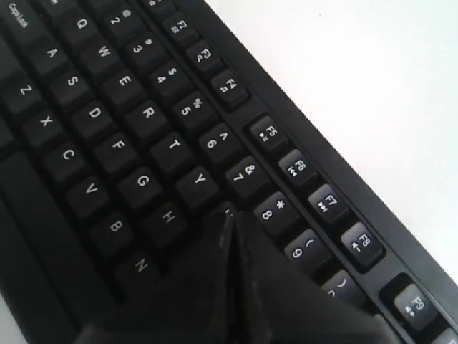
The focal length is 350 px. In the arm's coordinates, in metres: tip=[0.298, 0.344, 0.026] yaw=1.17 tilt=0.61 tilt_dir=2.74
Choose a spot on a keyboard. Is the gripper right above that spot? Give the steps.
Keyboard: at (145, 127)
Spot straight below the gripper: (231, 255)
Error right in the picture ≈ -0.037 m
Error up in the picture ≈ 0.053 m
Picture right, in the arm's axes = (cos(yaw), sin(yaw)) = (cos(1.17), sin(1.17)) = (0.390, 0.921)
Picture up, in the arm's axes = (-sin(yaw), cos(yaw)) = (-0.921, 0.390)
Move = error right · picture right + error up · picture up = -0.037 · (0.390, 0.921) + 0.053 · (-0.921, 0.390) = (-0.063, -0.013) m
Target = tip + move = (0.298, 0.344) + (-0.063, -0.013) = (0.235, 0.331) m
Distance to move = √((-0.063)² + (-0.013)²) = 0.064 m
Lined up (within 0.02 m)? 0.064 ≥ 0.02, so no
